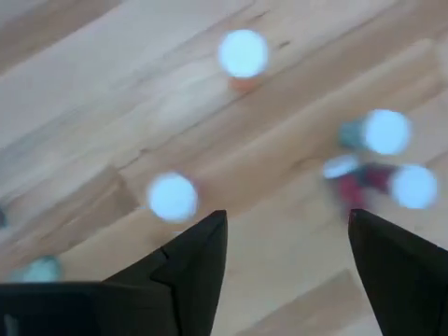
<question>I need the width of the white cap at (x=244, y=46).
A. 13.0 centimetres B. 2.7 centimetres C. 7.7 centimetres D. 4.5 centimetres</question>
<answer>B. 2.7 centimetres</answer>
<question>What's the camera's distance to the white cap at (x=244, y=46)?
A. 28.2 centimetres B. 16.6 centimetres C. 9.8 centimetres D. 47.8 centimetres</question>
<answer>B. 16.6 centimetres</answer>
